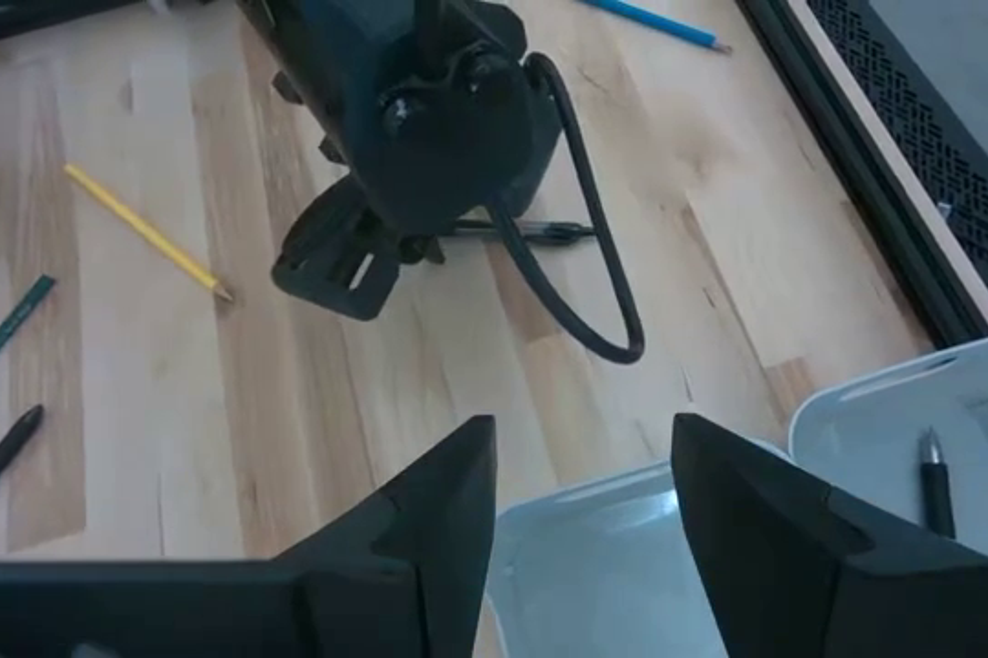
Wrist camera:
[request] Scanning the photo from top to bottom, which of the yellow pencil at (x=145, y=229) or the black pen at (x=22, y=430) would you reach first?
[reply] The yellow pencil.
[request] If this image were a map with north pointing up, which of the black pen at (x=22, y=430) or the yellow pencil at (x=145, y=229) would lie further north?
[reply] The yellow pencil.
